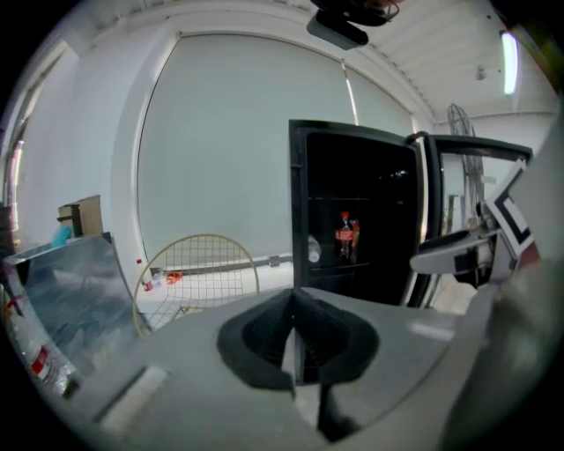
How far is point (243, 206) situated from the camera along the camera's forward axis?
843 millimetres

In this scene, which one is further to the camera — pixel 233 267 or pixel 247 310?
pixel 233 267

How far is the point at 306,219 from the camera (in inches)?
11.02

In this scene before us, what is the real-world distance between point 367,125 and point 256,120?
1172 millimetres

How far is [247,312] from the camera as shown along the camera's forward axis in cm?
6.7

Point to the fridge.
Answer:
(352, 211)

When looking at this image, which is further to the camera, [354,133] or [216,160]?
[216,160]

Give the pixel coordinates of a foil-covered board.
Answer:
[63,290]

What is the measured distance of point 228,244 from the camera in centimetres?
84.3

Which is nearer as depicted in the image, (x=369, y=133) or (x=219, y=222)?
(x=369, y=133)

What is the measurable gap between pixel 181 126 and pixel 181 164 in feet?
0.906

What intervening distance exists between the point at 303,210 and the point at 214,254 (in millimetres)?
789

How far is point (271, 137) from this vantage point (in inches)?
32.85

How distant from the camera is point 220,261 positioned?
2.758 ft

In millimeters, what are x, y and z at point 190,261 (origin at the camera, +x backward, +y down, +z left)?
(-780, 265, 651)

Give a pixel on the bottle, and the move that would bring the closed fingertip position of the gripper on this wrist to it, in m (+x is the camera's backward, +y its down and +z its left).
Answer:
(345, 233), offset (-0.312, -0.016, -0.192)

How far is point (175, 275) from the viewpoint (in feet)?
2.483

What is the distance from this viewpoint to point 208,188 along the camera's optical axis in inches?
29.87

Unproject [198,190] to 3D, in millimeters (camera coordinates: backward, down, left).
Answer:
(-741, -204, 550)

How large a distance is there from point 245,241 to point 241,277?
245mm
